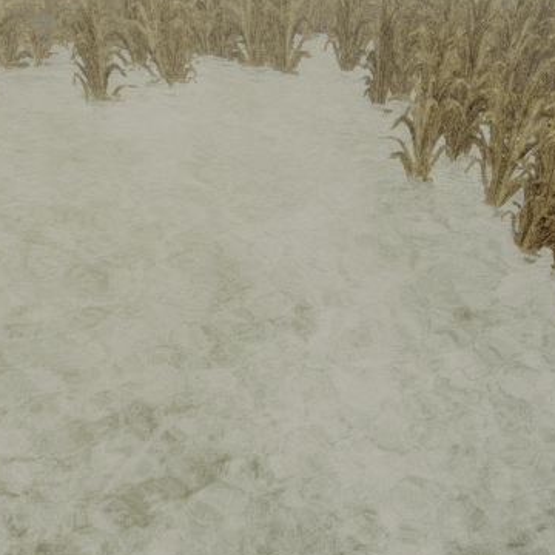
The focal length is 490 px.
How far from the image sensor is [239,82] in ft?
32.4

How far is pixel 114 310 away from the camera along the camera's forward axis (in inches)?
192

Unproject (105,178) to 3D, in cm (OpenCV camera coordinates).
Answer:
(-218, -124, 687)

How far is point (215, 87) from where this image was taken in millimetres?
9643

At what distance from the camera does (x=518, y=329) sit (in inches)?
176

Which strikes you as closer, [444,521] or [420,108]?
[444,521]

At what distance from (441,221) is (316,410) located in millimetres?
3257

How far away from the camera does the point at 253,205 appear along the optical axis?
638 centimetres

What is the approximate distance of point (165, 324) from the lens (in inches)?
186

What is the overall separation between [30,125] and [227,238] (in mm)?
4061

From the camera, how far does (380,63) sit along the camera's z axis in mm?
7957

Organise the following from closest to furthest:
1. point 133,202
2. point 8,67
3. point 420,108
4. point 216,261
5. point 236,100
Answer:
point 216,261 → point 420,108 → point 133,202 → point 8,67 → point 236,100

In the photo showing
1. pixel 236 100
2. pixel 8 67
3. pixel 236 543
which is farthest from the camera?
pixel 236 100

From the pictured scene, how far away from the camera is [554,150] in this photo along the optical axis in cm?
469

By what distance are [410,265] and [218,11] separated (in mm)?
6110

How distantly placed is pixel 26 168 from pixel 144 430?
4.55m

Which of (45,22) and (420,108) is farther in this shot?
(45,22)

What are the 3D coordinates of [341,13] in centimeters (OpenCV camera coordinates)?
(116, -447, 893)

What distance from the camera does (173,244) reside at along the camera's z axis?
5.76m

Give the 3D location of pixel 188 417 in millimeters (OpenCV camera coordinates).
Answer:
(-680, 1114, 3879)

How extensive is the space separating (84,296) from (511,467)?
411 cm

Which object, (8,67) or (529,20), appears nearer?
(529,20)

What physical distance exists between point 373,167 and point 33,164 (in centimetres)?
455
